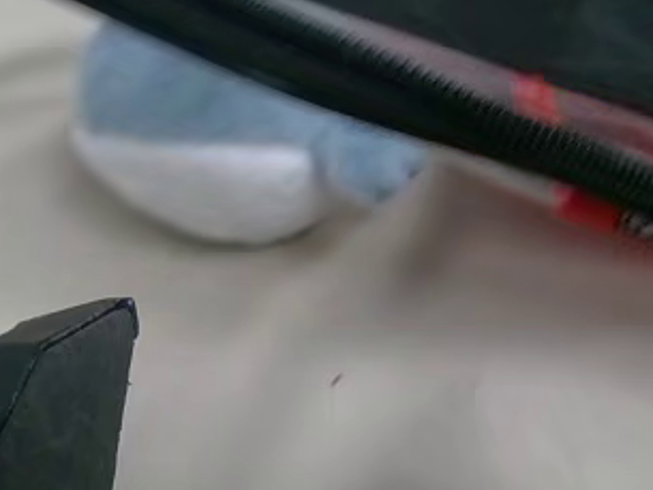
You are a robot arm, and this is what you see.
<question>What is the distance between the camera and the spot at (217, 343)? No need to be exact.</question>
<answer>184 mm.</answer>
<question>What is the distance between the camera and the spot at (238, 193)? No need to be exact.</question>
<answer>179 mm.</answer>
<question>What is the distance between the camera and the spot at (236, 399)? No need to be exact.</question>
<answer>174 mm.</answer>
<question>What is the distance between the camera and the spot at (429, 482)? No need to be exact.</question>
<answer>160 mm.</answer>
<question>What is the distance between the camera and the spot at (611, 454)? No need to be exact.</question>
<answer>163 mm.</answer>
